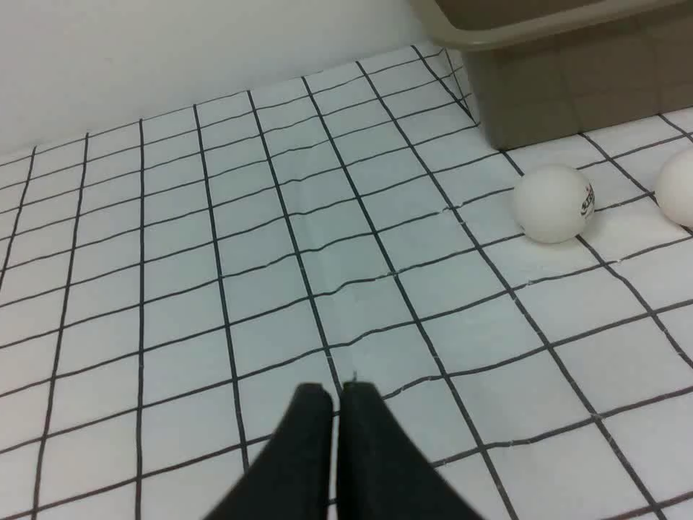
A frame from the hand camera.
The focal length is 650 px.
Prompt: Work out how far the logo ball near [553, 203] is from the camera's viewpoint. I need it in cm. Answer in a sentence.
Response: It's about 32.8 cm away.

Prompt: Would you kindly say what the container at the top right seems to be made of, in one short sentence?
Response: It seems to be made of plastic.

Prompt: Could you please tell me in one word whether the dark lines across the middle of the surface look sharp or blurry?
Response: Sharp

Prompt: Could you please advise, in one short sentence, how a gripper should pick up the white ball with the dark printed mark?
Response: Close the fingers gently around opposite sides of the ball so that it doesn't roll away.

